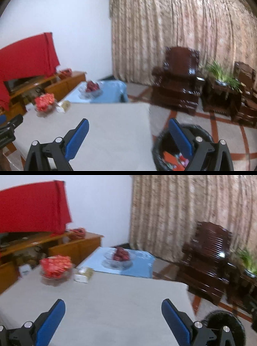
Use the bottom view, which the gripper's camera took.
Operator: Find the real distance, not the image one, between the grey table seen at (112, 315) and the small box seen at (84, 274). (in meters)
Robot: 0.333 meters.
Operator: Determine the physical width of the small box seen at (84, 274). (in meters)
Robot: 0.111 meters.
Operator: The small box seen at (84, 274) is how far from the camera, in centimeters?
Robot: 73.5 centimeters.
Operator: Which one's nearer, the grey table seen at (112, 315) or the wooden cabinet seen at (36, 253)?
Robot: The grey table.
